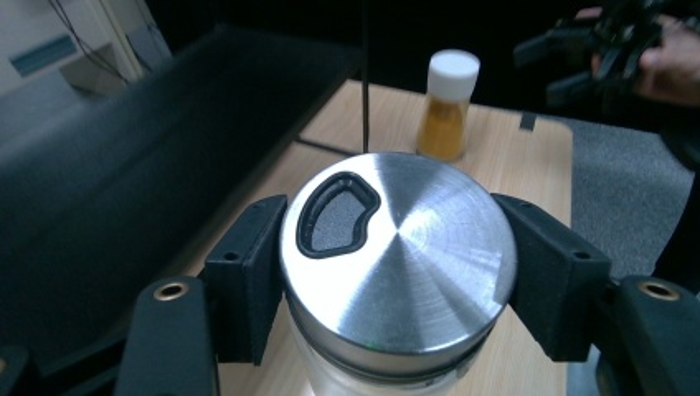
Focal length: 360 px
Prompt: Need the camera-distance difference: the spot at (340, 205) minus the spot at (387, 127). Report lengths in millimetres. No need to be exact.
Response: -591 mm.

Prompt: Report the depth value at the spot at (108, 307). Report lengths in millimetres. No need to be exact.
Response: 233 mm.

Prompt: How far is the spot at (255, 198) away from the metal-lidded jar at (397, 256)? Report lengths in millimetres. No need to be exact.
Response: 497 mm.

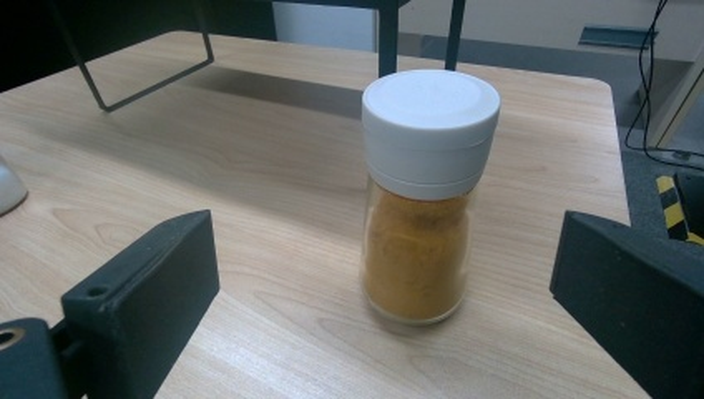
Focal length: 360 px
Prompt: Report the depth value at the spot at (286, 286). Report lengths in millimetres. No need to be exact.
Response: 296 mm.

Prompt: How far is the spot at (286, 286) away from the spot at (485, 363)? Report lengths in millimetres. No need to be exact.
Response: 159 mm.

